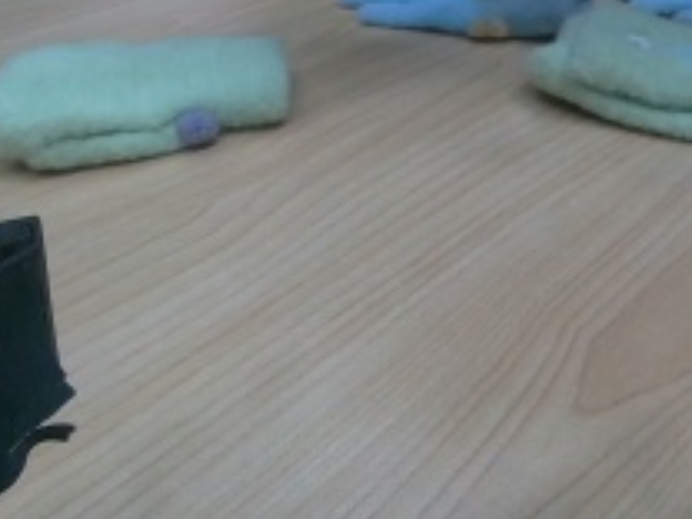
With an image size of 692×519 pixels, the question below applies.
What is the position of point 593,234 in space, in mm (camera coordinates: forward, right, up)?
(219, 75, 8)

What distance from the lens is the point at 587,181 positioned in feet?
0.795

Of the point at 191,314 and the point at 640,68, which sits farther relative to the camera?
the point at 640,68

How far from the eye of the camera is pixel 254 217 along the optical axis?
23.0 cm

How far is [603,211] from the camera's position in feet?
0.753

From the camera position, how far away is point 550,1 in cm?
33.7

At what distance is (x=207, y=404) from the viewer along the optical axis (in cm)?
17.0

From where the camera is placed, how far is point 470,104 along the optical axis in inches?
11.41

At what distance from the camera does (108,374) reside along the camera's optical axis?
0.585 ft

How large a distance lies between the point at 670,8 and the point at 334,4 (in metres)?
0.171

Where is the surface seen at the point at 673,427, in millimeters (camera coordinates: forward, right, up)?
(163, 73, -37)

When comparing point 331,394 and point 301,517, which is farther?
point 331,394

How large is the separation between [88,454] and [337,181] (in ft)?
0.403

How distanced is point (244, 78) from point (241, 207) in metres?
0.064

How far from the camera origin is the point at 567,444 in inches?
6.28

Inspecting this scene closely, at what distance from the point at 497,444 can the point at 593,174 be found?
0.122 m

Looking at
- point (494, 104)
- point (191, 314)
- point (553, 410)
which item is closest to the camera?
point (553, 410)

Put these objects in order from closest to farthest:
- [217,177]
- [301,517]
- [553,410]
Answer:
[301,517], [553,410], [217,177]

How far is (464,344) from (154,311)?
83 mm

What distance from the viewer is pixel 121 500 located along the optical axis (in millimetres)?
151

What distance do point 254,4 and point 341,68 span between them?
101 mm

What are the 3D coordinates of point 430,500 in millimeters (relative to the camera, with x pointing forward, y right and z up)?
(150, 17, -49)
